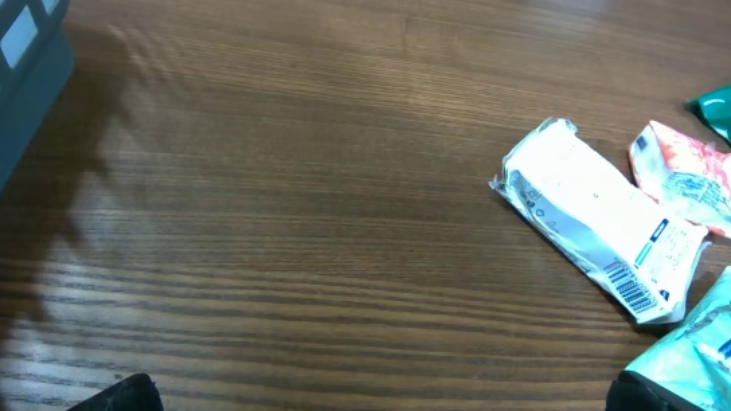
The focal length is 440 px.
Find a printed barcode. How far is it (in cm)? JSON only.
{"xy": [634, 294], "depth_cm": 23.1}
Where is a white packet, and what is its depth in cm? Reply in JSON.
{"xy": [634, 247], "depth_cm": 23.5}
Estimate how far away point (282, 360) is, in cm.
19.2
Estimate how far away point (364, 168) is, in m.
0.253
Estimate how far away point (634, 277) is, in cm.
22.9
